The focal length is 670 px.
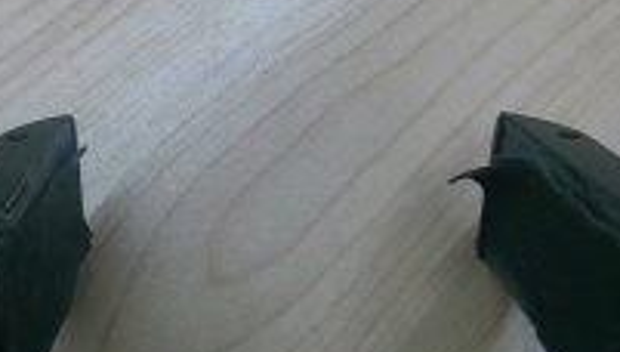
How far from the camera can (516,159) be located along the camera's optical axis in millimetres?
90

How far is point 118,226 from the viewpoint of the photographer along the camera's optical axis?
10.7 centimetres

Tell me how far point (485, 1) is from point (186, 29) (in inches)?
2.20

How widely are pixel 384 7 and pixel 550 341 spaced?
0.068 m

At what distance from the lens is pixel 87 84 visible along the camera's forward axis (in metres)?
0.116

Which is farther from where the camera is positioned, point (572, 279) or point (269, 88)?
point (269, 88)

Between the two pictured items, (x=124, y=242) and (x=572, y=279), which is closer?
(x=572, y=279)

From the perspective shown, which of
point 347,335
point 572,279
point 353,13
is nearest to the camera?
point 572,279

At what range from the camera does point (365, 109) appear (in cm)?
11.9

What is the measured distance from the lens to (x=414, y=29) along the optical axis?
0.125 m

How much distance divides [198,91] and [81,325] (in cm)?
4.5

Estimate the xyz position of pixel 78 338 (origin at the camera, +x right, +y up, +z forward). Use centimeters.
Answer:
(-3.6, -2.5, 10.1)

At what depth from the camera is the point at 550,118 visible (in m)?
0.119

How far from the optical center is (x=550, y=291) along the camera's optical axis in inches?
3.34

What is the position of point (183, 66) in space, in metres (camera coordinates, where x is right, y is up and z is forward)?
(-0.023, 0.020, 0.118)

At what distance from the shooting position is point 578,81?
0.400 feet

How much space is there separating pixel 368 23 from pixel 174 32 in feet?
0.117

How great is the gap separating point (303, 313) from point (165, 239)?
0.025m

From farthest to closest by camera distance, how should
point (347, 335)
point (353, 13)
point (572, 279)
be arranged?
point (353, 13)
point (347, 335)
point (572, 279)

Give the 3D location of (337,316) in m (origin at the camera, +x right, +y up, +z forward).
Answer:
(0.004, -0.022, 0.105)

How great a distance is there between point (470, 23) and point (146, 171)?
0.065 metres

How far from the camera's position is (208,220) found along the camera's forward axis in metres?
0.109

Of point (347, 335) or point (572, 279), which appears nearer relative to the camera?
point (572, 279)
